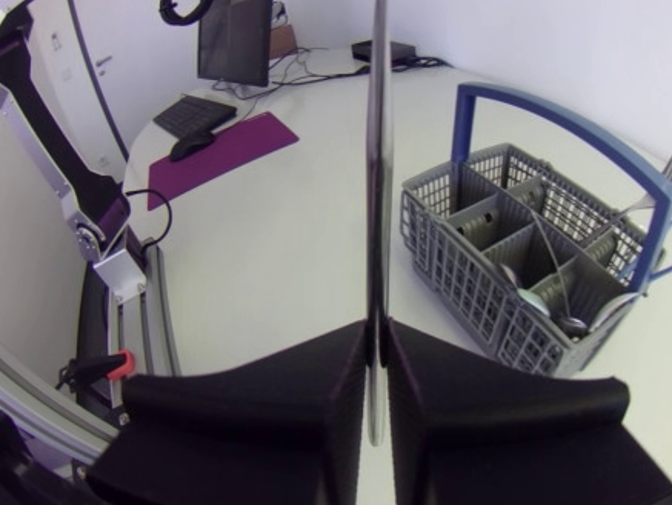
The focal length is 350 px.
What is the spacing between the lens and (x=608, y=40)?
1.461 feet

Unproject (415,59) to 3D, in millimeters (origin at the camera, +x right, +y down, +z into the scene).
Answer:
(241, -617, 975)

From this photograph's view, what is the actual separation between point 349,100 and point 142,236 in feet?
1.919

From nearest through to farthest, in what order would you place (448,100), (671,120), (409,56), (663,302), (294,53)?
(663,302) → (671,120) → (448,100) → (409,56) → (294,53)

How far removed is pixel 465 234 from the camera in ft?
1.005

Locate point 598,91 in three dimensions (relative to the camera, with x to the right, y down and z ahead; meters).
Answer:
(0.555, -0.346, 0.534)

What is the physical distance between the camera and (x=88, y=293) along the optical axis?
1596 mm

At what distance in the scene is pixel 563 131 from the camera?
1.859 feet

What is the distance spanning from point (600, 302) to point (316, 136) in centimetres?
62.4

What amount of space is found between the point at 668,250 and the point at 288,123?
0.802 m

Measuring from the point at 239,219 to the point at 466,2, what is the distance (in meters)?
0.824

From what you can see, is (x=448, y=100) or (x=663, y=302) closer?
(x=663, y=302)

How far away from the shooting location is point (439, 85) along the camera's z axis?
0.822 meters

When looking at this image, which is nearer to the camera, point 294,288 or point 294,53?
point 294,288

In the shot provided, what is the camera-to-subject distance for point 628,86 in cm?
46.0

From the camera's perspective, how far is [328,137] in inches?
27.21

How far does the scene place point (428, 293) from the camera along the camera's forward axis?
0.376 meters

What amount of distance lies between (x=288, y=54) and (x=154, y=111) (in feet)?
4.945

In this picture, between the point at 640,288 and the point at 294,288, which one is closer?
the point at 640,288

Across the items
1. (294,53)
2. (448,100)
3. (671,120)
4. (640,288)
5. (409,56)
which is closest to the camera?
(640,288)

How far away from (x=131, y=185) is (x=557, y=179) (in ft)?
2.851

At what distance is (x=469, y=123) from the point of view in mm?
298

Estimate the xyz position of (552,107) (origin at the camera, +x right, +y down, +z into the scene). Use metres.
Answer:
(0.150, -0.102, 0.195)
